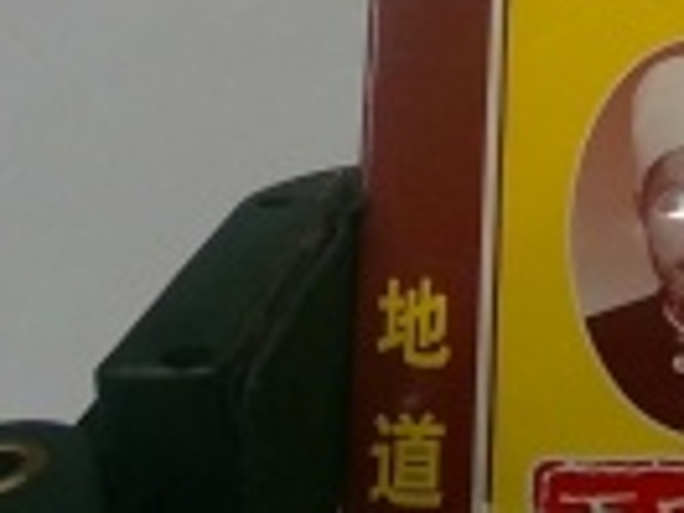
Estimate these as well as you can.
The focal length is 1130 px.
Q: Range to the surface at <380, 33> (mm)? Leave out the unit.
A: 88
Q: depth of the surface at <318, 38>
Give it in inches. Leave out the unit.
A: 9.1
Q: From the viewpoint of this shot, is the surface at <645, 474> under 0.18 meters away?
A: yes
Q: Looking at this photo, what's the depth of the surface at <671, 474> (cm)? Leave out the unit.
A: 7.8
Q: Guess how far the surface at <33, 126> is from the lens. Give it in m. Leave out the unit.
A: 0.233
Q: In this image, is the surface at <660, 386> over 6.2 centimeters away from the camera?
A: yes
